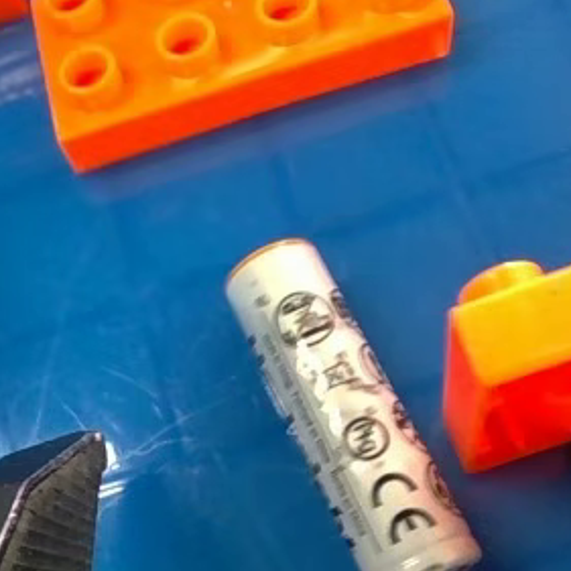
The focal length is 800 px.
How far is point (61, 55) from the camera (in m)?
0.13
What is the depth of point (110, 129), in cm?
12.7
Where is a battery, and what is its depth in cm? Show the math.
Pixel: (401, 521)
Edge pixels: (296, 443), (394, 392)
Apparent size = √((394 − 296)² + (443 − 392)²) = 110 px
Physical size ≈ 1.4 cm
Depth = focal length × physical size / apparent size = 800 × 1.4 / 110 = 10.2 cm
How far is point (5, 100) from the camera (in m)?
0.14
